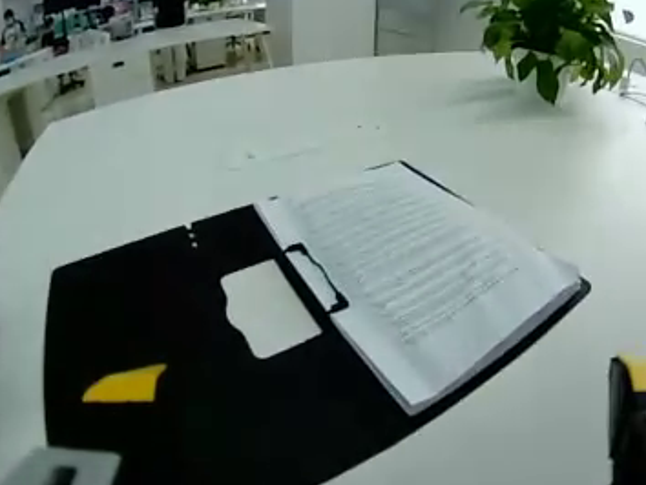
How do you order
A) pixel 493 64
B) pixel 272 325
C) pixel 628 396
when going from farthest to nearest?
pixel 493 64 > pixel 272 325 > pixel 628 396

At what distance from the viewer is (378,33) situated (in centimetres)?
352.5

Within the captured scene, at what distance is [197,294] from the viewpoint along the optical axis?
1.136ft

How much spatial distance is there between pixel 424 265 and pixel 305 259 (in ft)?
0.363

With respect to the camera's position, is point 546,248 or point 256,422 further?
point 546,248

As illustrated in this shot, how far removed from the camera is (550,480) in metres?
0.181

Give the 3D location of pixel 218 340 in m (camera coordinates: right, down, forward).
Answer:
(-0.088, 0.081, 0.303)

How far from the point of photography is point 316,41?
262.6 cm

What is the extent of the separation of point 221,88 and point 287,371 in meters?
0.838

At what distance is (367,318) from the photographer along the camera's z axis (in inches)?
11.81

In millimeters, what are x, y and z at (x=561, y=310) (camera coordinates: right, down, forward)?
(207, 67, 291)

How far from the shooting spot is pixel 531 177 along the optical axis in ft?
1.570

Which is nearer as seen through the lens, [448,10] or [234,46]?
[448,10]

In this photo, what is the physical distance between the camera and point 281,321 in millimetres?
315

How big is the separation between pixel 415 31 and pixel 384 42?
0.521 metres

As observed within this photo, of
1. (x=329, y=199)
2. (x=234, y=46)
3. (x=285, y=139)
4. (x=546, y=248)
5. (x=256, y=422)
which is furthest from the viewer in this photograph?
(x=234, y=46)

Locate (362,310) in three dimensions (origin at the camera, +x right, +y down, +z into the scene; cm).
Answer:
(3.1, 5.5, 30.7)

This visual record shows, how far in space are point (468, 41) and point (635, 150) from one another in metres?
2.607

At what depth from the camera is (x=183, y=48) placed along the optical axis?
13.175 feet

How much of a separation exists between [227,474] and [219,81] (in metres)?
1.008

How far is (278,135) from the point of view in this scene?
0.633m

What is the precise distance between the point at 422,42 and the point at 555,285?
3385mm

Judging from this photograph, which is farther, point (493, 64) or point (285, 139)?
point (493, 64)
